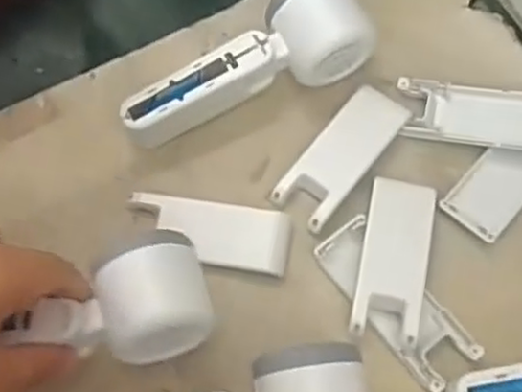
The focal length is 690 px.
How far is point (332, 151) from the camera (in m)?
0.426
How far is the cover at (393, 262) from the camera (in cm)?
40.6
